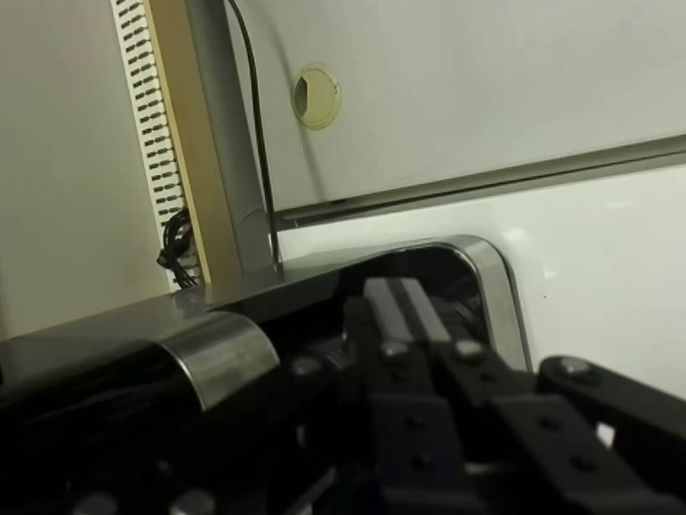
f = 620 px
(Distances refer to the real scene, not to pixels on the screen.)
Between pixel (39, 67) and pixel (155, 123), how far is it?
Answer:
~5.0 inches
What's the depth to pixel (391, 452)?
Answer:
~3.7 inches
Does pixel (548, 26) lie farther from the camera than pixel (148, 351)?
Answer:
yep
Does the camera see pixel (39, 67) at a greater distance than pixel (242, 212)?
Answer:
nope
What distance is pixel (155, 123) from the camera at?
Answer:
~26.0 inches
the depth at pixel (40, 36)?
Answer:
~24.0 inches
